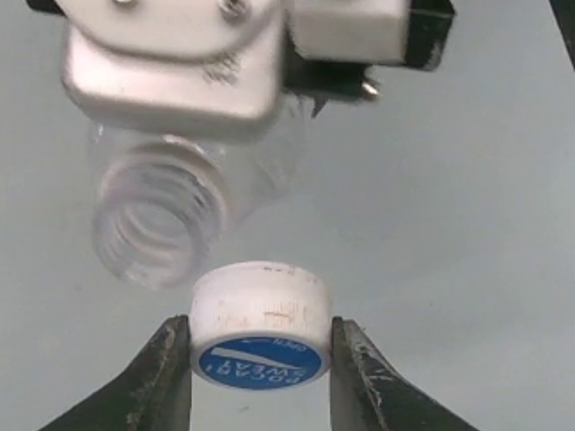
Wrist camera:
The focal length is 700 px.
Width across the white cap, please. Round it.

My estimate is 3 centimeters.

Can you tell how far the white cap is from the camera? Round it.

13 centimeters from the camera.

